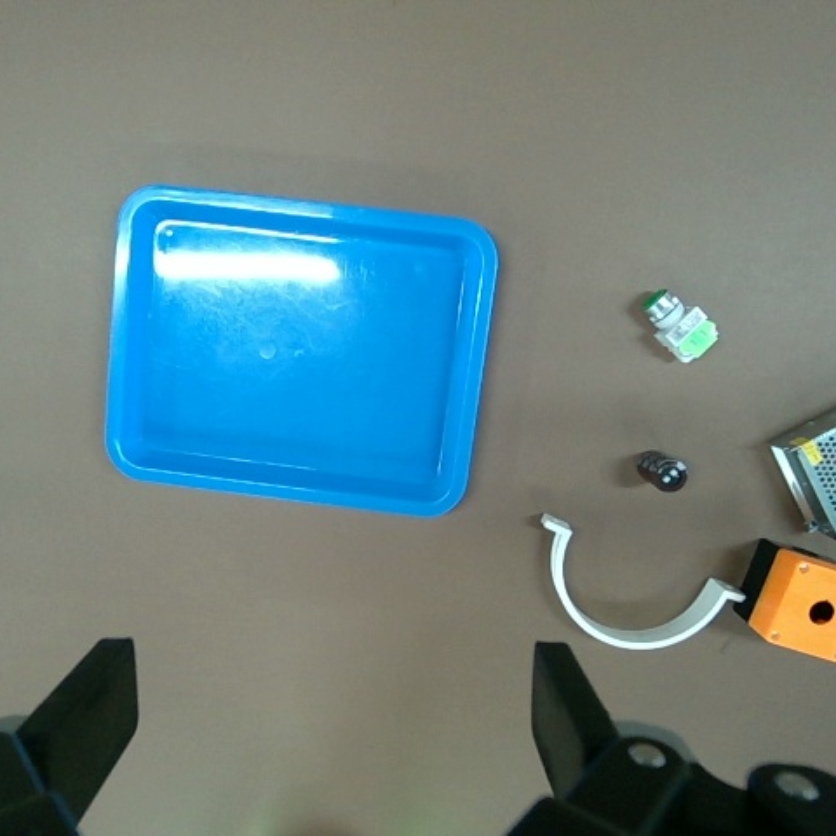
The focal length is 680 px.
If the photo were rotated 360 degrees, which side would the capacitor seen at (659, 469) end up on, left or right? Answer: right
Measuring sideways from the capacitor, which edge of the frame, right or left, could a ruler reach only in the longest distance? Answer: left
